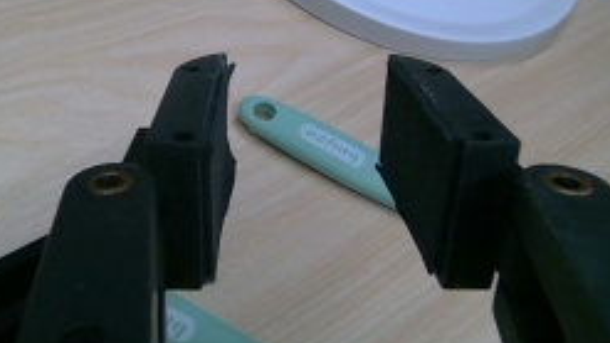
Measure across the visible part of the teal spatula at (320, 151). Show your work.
True size ≈ 1.7 cm
Endpoints: (312, 168), (333, 126)
Size in pixels = √((333 - 312)² + (168 - 126)²) = 47 px
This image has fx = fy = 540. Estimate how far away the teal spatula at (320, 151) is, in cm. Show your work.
Depth = focal length · true size / size in pixels = 540 · 1.7 / 47 = 19.5 cm
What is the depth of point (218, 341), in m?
0.14
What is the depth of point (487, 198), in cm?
8.0
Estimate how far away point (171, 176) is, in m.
0.08
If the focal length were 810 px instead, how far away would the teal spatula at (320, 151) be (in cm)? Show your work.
Depth = focal length · true size / size in pixels = 810 · 1.7 / 47 = 29.3 cm
